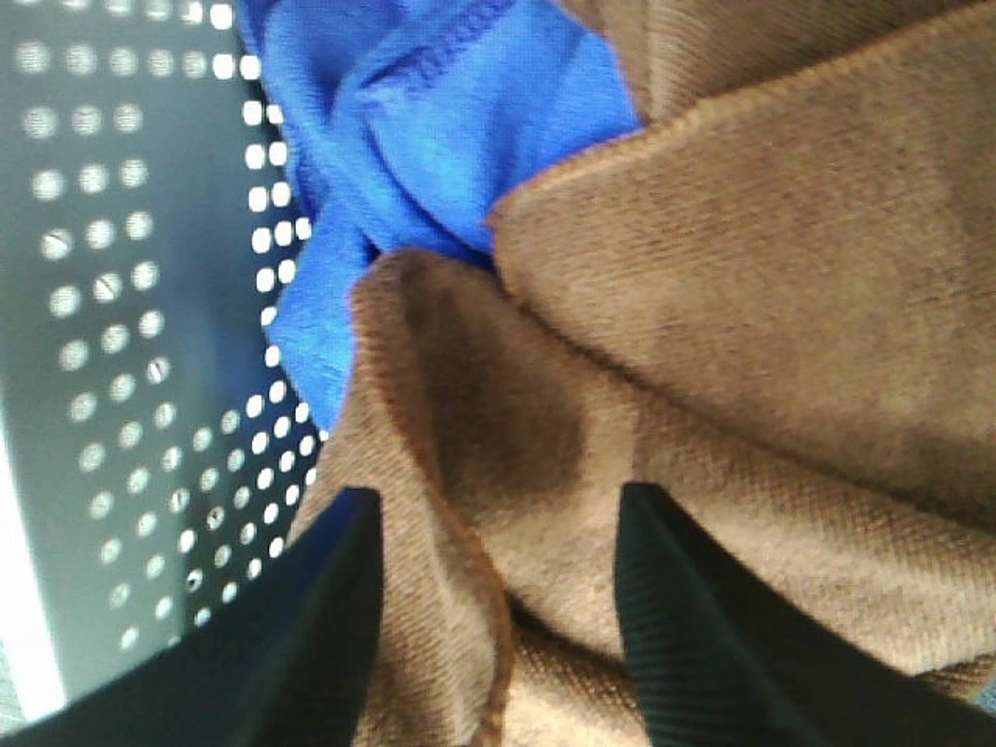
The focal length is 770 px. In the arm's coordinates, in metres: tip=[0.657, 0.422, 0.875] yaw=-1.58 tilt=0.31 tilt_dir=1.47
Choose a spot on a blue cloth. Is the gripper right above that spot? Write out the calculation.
Blue cloth: at (424, 108)
Where the gripper would land: (497, 535)
Error right in the image ≈ -0.029 m
Error up in the image ≈ 0.063 m
Image right, in the arm's axes = (cos(yaw), sin(yaw)) = (cos(-1.58), sin(-1.58)) = (-0.009, -1.000)
Image up, in the arm's axes = (-sin(yaw), cos(yaw)) = (1.000, -0.009)
Move = error right × image right + error up × image up = -0.029 × (-0.009, -1.000) + 0.063 × (1.000, -0.009) = (0.063, 0.028) m
Goal = tip + move = (0.657, 0.422) + (0.063, 0.028) = (0.720, 0.450) m
Length of the move = √(0.063² + 0.028²) = 0.069 m
Lined up (within 0.02 m)? 0.069 ≥ 0.02, so no
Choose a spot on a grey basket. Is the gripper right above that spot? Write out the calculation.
Grey basket: at (161, 442)
Where the gripper would land: (497, 535)
Error right in the image ≈ -0.080 m
Error up in the image ≈ -0.007 m, ignoring height (the point only appears above the landing spot because of the viewpoint)
Image right, in the arm's axes = (cos(yaw), sin(yaw)) = (cos(-1.58), sin(-1.58)) = (-0.009, -1.000)
Image up, in the arm's axes = (-sin(yaw), cos(yaw)) = (1.000, -0.009)
Move = error right × image right + error up × image up = -0.080 × (-0.009, -1.000) + (-0.007) × (1.000, -0.009) = (-0.006, 0.080) m
Goal = tip + move = (0.657, 0.422) + (-0.006, 0.080) = (0.651, 0.502) m
Length of the move = √((-0.006)² + 0.080²) = 0.080 m
Lined up (within 0.02 m)? 0.080 ≥ 0.02, so no
